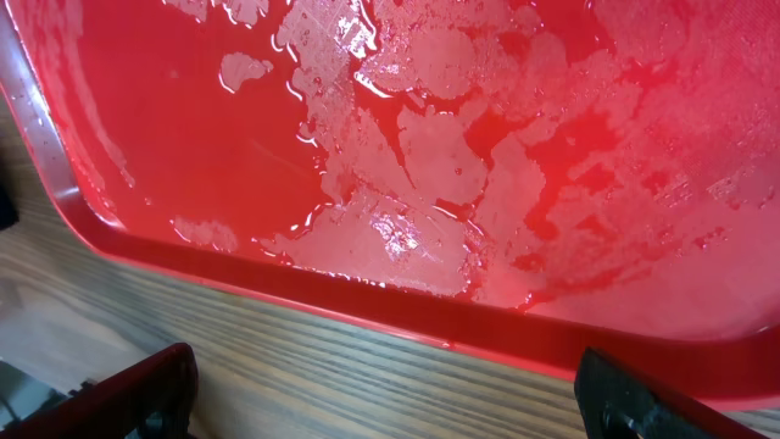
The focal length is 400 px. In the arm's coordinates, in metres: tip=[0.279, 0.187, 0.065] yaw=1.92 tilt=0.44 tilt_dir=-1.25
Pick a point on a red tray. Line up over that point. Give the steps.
Red tray: pixel (469, 174)
Going straight down, the gripper lands at: (467, 238)
Error right in the picture ≈ -0.001 m
Error up in the picture ≈ 0.026 m
Picture right, in the arm's axes = (cos(yaw), sin(yaw)) = (cos(1.92), sin(1.92)) = (-0.342, 0.940)
Picture up, in the arm's axes = (-sin(yaw), cos(yaw)) = (-0.940, -0.342)
Move = error right * picture right + error up * picture up = -0.001 * (-0.342, 0.940) + 0.026 * (-0.940, -0.342) = (-0.024, -0.010) m
Target = tip + move = (0.279, 0.187) + (-0.024, -0.010) = (0.255, 0.177) m
Distance to move = sqrt((-0.024)^2 + (-0.010)^2) = 0.026 m
Lined up to begin with (within 0.02 m)? 0.026 >= 0.02, so no
